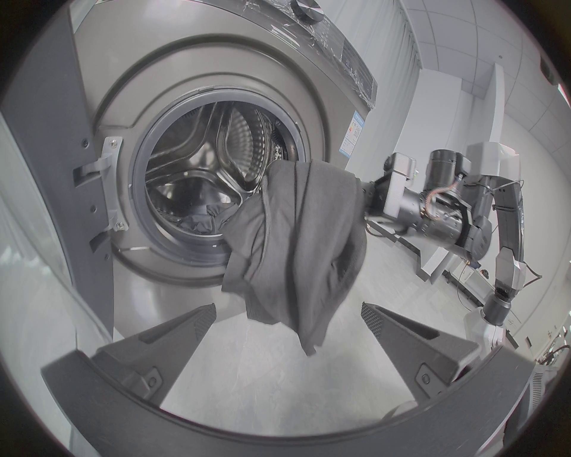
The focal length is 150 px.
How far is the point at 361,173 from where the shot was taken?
1646 mm

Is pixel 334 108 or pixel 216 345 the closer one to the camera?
pixel 334 108

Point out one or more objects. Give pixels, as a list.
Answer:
- hanging garment (296, 239)

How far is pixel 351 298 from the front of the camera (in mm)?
789

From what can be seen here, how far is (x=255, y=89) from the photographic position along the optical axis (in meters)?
0.173

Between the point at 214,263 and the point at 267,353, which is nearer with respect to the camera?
the point at 214,263

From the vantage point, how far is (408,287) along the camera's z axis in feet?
3.606

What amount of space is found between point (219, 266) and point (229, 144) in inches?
15.27

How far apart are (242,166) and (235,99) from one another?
39.1cm

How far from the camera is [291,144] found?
0.279 meters

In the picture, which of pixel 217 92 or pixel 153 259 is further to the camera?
pixel 153 259

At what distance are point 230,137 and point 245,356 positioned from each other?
70.8cm

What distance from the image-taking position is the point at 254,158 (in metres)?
0.546

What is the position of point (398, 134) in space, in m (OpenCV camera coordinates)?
(1.668, -1.394, 1.746)

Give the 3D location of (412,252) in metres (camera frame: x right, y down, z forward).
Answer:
(2.076, 0.399, 2.078)

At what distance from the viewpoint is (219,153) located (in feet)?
1.444

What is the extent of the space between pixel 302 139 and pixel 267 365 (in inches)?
24.56

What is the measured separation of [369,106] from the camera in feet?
0.989
